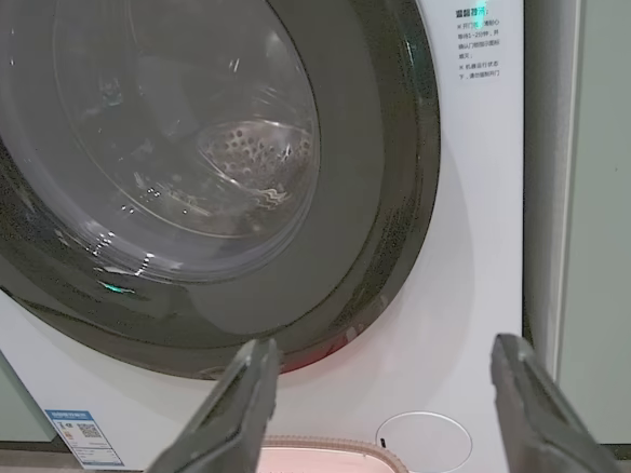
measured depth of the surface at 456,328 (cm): 50
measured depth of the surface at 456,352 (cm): 52
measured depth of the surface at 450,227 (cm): 45
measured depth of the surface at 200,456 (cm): 8
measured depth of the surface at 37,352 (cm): 66
